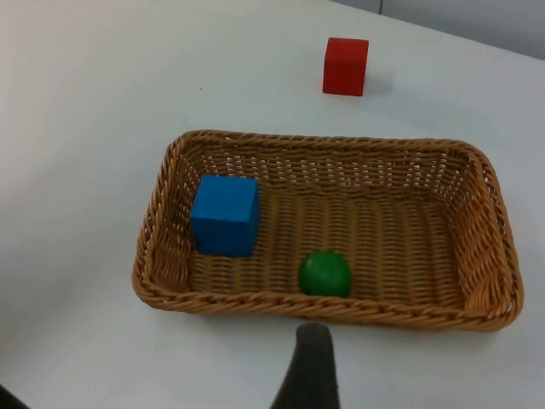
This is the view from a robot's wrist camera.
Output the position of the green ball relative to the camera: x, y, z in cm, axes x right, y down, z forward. (4.1, 4.3, 40.7)
